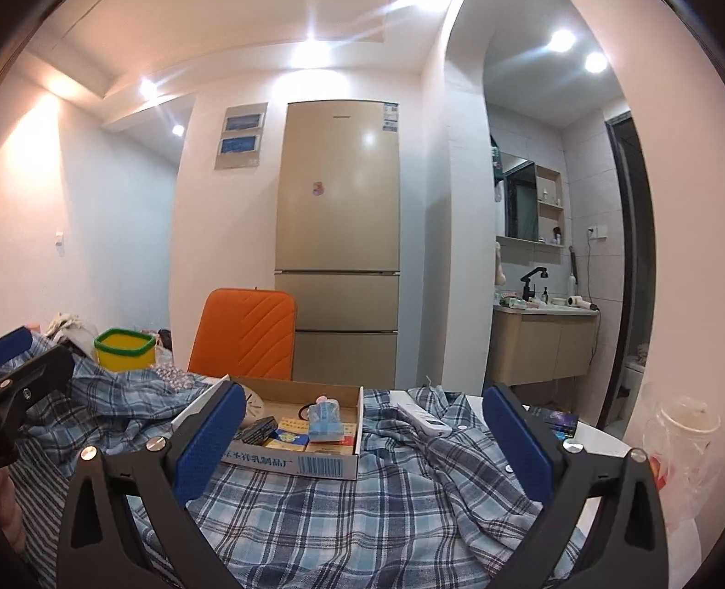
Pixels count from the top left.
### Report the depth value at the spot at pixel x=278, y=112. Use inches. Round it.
62 in.

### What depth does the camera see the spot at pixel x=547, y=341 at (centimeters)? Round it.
128 cm.

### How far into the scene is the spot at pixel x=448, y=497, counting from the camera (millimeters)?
233 mm.

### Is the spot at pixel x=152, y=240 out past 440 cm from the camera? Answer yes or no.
No.

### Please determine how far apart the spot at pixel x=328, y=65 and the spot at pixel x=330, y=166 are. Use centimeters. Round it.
118 cm.

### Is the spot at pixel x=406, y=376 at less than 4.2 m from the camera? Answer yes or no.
Yes.

